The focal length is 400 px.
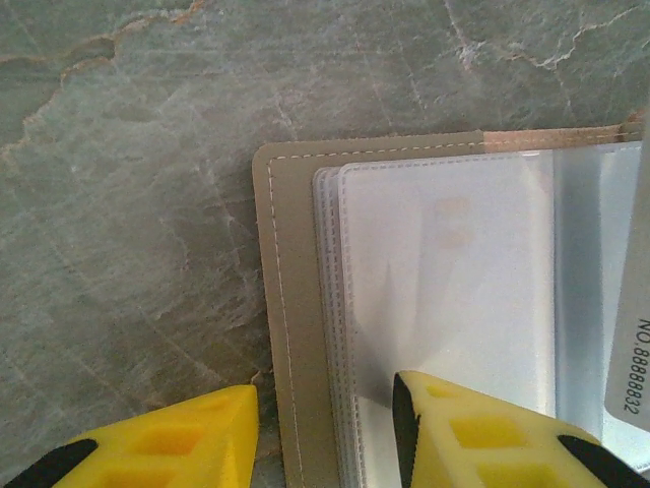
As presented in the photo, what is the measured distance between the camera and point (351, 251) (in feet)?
0.292

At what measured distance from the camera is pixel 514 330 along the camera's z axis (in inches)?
4.08

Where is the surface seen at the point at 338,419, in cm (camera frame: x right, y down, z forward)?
(0.5, 4.5, 10.2)

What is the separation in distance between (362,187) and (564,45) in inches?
2.94

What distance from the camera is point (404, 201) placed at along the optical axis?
0.091m

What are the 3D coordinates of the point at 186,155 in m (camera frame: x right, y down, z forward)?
(-0.030, -0.020, 0.090)

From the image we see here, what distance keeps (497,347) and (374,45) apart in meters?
0.082

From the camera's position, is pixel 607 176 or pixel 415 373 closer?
pixel 415 373

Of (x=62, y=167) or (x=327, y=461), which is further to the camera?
(x=327, y=461)

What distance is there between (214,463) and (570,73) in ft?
0.420

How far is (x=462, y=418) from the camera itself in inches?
2.76

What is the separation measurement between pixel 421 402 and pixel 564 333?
0.202 feet

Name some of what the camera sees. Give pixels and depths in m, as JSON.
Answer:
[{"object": "card", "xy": [633, 336], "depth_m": 0.089}, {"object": "tan cover", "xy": [288, 305], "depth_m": 0.099}]

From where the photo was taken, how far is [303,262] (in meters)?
0.098

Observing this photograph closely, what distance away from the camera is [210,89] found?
3.52 inches

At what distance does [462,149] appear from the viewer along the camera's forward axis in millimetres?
104

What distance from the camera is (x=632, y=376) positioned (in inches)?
3.59
